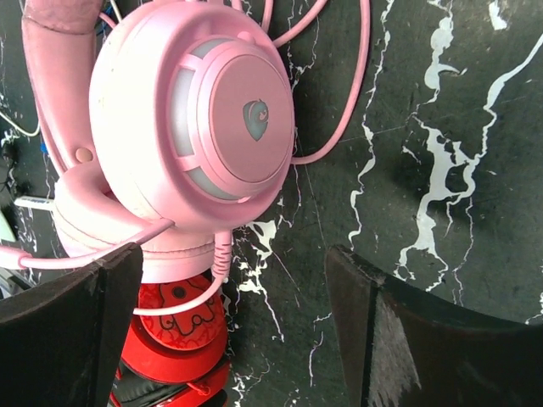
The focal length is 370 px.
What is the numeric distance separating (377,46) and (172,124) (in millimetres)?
105

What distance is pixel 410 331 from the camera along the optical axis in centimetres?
7.5

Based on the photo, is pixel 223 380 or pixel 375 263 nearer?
pixel 375 263

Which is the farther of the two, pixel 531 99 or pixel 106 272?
pixel 531 99

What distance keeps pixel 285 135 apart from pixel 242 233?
0.11 m

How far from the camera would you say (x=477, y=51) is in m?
0.16

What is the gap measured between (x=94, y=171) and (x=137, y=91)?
0.09 meters

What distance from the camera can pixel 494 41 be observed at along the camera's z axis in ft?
0.50

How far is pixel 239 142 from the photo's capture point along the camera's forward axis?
0.15 metres

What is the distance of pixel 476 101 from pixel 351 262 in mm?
98

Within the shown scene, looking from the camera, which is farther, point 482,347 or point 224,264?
point 224,264

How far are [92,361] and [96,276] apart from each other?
2.3 cm

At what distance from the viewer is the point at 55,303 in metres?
0.08

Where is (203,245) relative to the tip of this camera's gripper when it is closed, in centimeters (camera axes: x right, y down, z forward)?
(-1.9, 0.3, 4.2)

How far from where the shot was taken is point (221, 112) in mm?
141

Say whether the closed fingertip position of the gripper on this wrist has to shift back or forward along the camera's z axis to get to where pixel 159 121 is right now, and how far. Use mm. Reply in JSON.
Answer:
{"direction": "back", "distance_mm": 18}

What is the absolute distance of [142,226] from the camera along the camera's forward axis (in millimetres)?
166

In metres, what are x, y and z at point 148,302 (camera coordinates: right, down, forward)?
(-0.081, 0.065, 0.236)

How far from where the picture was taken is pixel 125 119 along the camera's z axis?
131 mm

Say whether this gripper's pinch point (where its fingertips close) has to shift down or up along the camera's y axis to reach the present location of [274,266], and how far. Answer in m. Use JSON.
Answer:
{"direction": "down", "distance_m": 0.024}

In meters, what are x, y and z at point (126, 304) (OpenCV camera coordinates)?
(-0.052, 0.036, 0.128)

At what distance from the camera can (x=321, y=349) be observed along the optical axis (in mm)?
255

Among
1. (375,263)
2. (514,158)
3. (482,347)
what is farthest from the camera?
(375,263)

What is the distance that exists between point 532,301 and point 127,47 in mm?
207

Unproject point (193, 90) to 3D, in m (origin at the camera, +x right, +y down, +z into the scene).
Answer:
(-0.029, -0.042, 0.135)

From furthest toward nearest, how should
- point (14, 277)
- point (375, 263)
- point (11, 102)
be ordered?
1. point (14, 277)
2. point (11, 102)
3. point (375, 263)

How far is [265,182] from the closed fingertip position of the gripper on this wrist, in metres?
0.04
